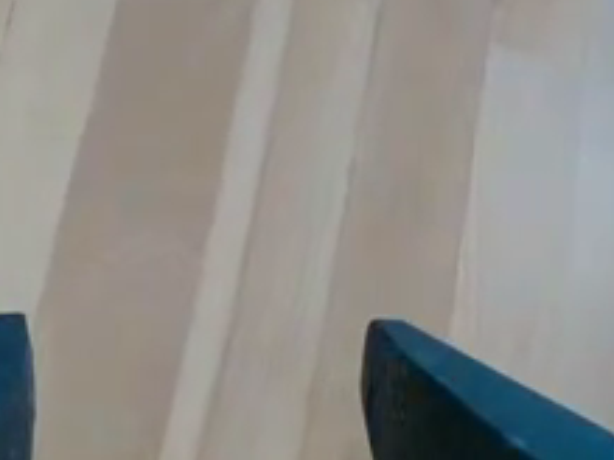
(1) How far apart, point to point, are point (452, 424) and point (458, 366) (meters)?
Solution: ~0.009 metres
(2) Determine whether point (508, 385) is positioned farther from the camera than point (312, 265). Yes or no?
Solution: No
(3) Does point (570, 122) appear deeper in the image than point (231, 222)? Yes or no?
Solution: Yes
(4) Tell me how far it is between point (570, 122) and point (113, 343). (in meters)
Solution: ~0.206 metres
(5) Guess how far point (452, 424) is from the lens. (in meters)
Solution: ~0.087 metres
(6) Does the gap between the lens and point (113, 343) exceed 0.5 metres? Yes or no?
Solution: No
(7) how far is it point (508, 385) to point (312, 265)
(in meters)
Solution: ~0.213 metres
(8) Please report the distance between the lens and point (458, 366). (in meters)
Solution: ~0.095 metres
